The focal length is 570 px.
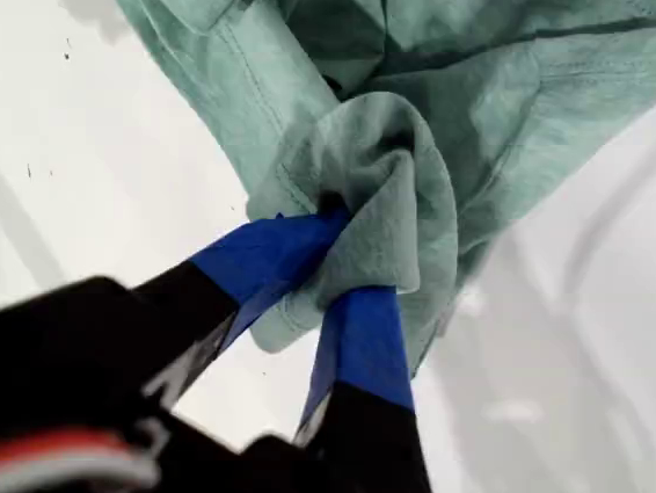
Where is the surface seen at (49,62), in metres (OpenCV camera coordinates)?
(-0.151, -0.100, 0.317)

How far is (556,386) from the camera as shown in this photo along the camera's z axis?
226 millimetres

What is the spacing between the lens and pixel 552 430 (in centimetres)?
23.6

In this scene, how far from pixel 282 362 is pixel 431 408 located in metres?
0.08

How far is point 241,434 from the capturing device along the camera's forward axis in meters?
0.33

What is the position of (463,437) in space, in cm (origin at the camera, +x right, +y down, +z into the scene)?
(6.1, 8.7, 25.6)

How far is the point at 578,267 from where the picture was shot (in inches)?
8.14

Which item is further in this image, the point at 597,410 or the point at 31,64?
the point at 31,64

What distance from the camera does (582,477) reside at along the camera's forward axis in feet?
0.78

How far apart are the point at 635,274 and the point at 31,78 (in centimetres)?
32.0

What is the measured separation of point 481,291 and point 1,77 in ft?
0.98

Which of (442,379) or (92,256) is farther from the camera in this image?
(92,256)

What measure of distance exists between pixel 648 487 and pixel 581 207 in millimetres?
120

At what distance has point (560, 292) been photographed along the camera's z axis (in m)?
0.21

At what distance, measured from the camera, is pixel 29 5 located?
0.31 m

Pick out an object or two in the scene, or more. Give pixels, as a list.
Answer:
- t-shirt (463,82)

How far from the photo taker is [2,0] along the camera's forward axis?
12.63 inches
